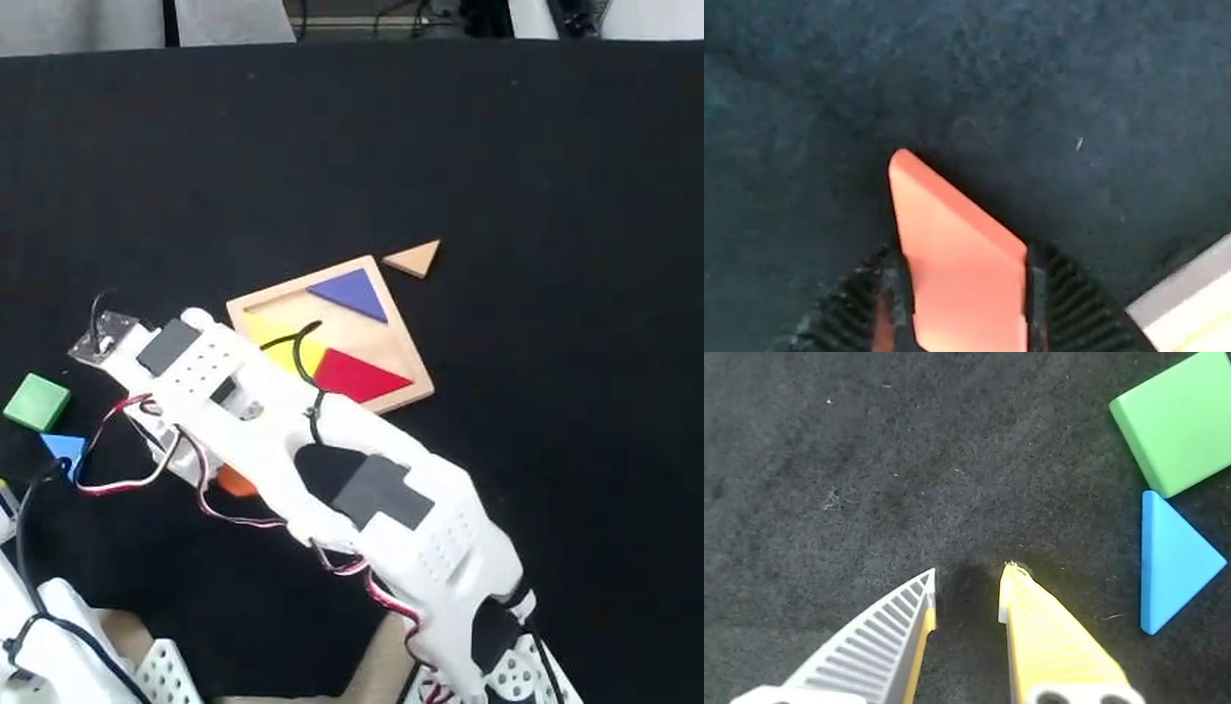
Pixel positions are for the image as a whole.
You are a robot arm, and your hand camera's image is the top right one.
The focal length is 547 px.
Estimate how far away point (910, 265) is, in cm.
11.5
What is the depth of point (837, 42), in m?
0.09
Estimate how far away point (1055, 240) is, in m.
0.12
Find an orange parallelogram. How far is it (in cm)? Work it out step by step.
Pixel: (955, 276)
Opposite edges: (913, 289), (1026, 269)
Apparent size = sqrt((1026 - 913)^2 + (289 - 269)^2) = 115 px
Actual size ≈ 2.5 cm
Distance from the camera = focal length * actual size / apparent size = 547 * 2.5 / 115 = 11.9 cm
